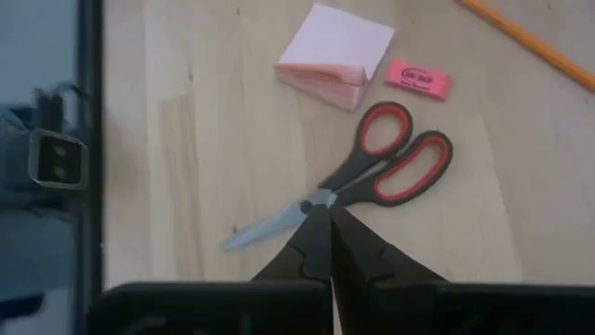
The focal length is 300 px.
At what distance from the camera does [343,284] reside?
0.077 meters

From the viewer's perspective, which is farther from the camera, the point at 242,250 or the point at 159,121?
the point at 159,121

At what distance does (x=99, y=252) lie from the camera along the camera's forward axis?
263 mm

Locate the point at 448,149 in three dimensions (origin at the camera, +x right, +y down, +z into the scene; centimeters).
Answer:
(11.2, -1.2, 22.2)

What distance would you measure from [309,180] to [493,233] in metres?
0.141

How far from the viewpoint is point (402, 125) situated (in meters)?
0.235

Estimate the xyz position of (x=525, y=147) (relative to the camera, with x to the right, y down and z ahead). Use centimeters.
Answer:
(17.1, -1.4, 22.2)

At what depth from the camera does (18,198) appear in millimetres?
231

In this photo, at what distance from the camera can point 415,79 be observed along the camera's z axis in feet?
0.774

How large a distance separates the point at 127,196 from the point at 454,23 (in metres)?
0.317

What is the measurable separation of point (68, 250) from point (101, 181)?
0.220 ft

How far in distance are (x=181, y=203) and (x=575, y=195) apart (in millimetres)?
302

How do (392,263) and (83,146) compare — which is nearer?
(392,263)

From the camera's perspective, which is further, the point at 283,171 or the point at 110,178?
the point at 110,178

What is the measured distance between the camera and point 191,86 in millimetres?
274

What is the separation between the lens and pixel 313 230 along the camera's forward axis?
7.8 centimetres

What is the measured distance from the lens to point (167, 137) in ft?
0.888

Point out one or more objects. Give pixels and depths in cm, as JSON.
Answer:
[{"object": "red-handled metal scissors", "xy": [358, 182], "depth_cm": 22.9}]
